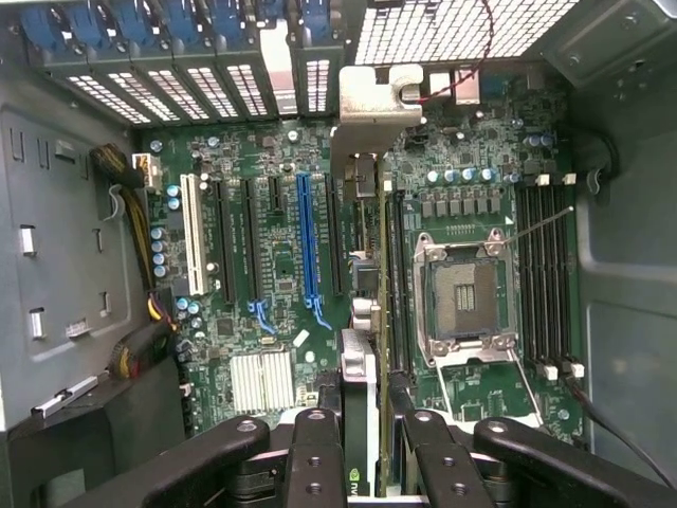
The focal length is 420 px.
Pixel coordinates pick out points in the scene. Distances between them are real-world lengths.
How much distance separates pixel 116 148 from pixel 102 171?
0.027m

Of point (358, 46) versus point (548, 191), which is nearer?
point (358, 46)

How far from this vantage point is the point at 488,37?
0.801 feet

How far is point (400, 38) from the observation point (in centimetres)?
23.9

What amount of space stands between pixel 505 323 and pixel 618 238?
3.81 inches

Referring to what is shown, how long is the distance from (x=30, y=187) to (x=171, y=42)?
0.094 m

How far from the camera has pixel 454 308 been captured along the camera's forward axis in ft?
1.036

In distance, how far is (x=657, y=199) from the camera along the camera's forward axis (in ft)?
0.812

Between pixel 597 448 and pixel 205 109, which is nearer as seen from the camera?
pixel 205 109

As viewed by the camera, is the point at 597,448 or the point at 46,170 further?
the point at 597,448

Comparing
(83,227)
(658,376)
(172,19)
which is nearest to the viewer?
(172,19)

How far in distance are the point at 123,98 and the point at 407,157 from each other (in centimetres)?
19.2

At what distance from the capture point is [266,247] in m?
0.309

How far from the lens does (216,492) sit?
91 millimetres

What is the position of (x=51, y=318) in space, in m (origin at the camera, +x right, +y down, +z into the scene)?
(-0.137, 0.028, 0.198)

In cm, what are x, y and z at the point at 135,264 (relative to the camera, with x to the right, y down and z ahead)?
(-14.3, 0.3, 29.4)

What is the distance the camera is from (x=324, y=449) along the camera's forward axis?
0.090 meters

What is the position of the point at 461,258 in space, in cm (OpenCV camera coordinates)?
(9.4, 0.0, 31.5)

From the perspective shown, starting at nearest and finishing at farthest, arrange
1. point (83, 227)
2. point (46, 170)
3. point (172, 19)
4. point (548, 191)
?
point (172, 19), point (46, 170), point (83, 227), point (548, 191)

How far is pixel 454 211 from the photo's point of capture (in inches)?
12.20

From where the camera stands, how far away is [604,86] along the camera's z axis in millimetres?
264

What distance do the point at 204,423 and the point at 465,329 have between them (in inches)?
8.25

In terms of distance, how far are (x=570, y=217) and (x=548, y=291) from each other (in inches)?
2.36
